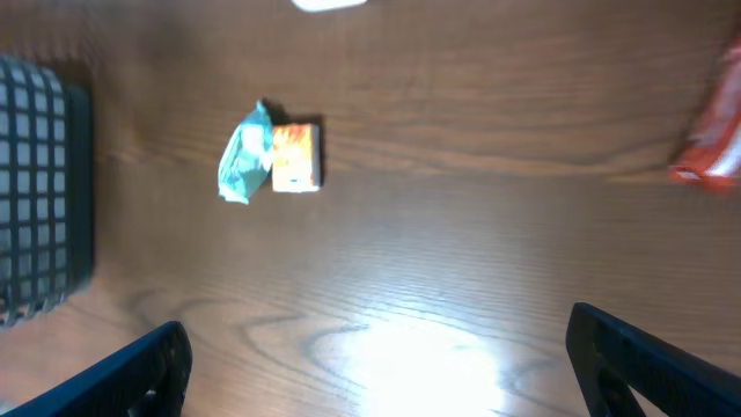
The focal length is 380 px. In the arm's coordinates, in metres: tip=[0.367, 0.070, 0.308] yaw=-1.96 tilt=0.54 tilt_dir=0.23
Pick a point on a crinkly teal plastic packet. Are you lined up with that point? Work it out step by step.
Crinkly teal plastic packet: pixel (246, 163)
Going straight down, the gripper lands at: (468, 240)
Offset right in the image ≈ -0.248 m
Offset up in the image ≈ 0.084 m
Image right, in the arm's axes = (cos(yaw), sin(yaw)) = (cos(-1.96), sin(-1.96)) = (-0.379, -0.925)
Image up, in the arm's axes = (-sin(yaw), cos(yaw)) = (0.925, -0.379)
Move = offset right × image right + offset up × image up = -0.248 × (-0.379, -0.925) + 0.084 × (0.925, -0.379) = (0.172, 0.198) m
Target = tip + move = (0.367, 0.070) + (0.172, 0.198) = (0.539, 0.268) m
Length of the move = √(0.172² + 0.198²) = 0.262 m
Lined up (within 0.02 m)? 0.262 ≥ 0.02, so no
